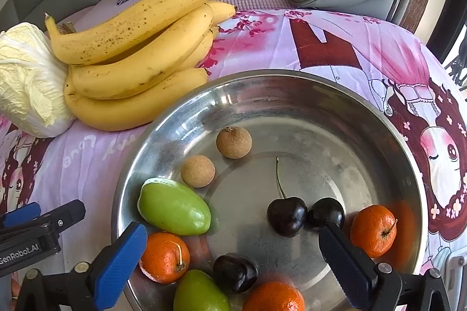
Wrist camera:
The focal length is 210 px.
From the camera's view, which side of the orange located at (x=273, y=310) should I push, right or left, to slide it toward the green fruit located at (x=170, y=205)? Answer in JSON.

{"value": "right"}

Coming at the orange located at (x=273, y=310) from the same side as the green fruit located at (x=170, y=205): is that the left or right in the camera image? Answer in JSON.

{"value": "left"}

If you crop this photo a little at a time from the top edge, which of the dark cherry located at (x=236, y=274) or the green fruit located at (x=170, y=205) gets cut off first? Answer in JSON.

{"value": "the green fruit"}

